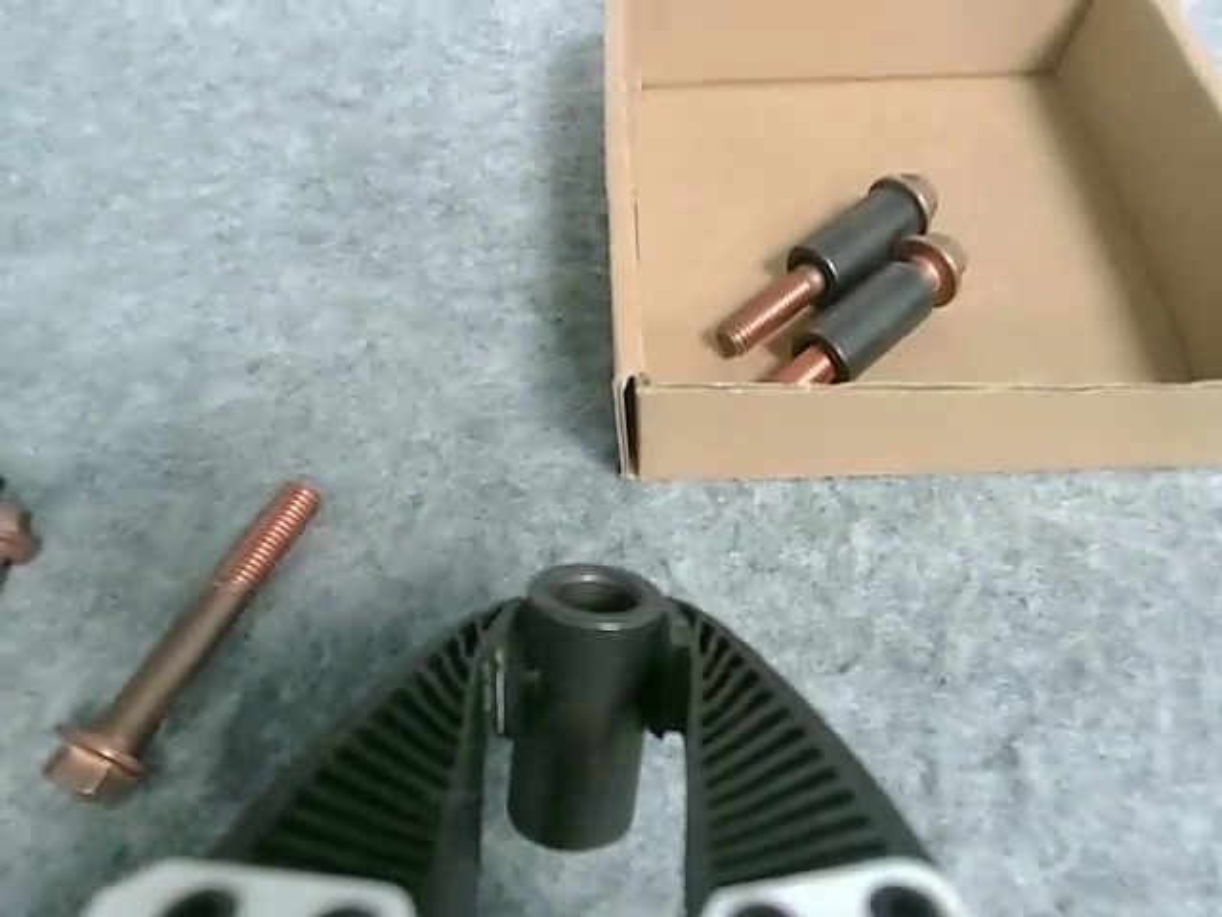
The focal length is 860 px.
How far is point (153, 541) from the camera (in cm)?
19.4
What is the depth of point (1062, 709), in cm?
17.3
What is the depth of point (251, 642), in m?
0.180
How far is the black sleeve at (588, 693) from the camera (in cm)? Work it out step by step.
Actual span ≈ 4.1 cm
Edges: (581, 851), (595, 565)
Span in pixels = √((595 − 581)² + (851 − 565)²) = 286 px
Depth = focal length × actual span ÷ span in pixels = 860 × 4.1 ÷ 286 = 12.3 cm
